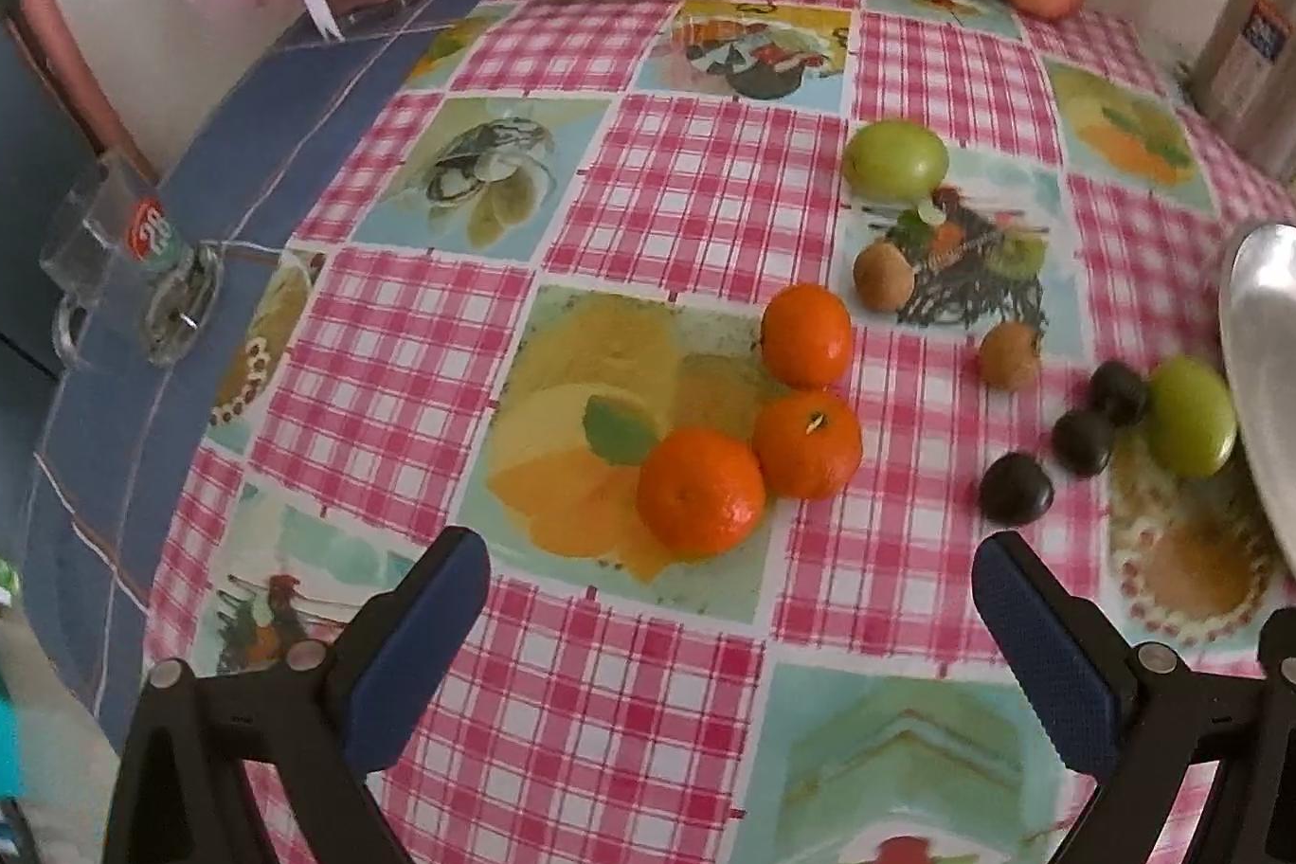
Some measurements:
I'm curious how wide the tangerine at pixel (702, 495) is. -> around 3.9 centimetres
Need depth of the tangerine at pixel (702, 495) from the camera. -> around 16.8 centimetres
